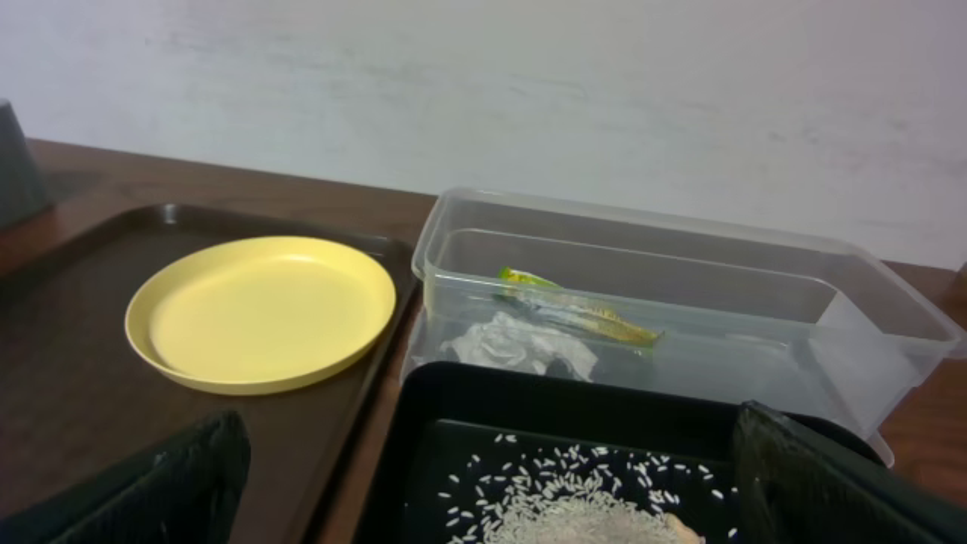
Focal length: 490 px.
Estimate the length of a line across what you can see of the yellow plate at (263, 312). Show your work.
Actual size ≈ 18.0 cm
Edge pixels: (127, 315), (390, 315)
Size in pixels = 390 - 127 = 263 px
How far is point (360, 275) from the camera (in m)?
0.423
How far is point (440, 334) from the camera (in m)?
0.335
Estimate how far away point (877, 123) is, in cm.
51.6
